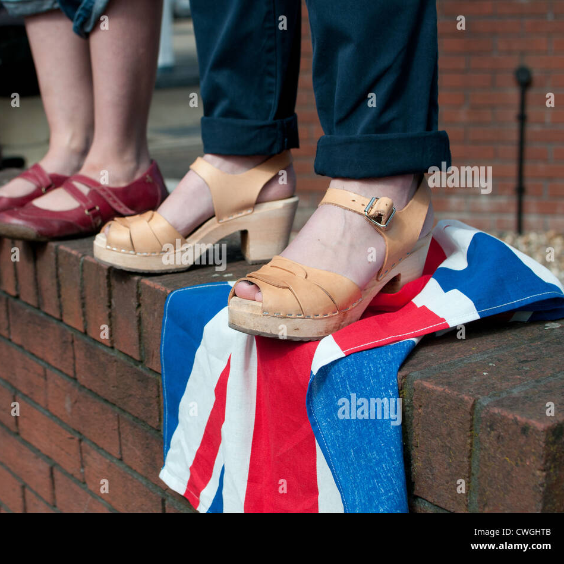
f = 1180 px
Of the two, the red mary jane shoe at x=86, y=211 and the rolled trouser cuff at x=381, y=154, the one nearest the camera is the rolled trouser cuff.
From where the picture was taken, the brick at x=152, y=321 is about 4.4 feet away.
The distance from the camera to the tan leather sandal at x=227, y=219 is 4.6 feet.
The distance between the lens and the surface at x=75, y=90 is 5.4 feet.
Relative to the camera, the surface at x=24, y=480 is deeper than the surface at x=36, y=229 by 0.7 feet.
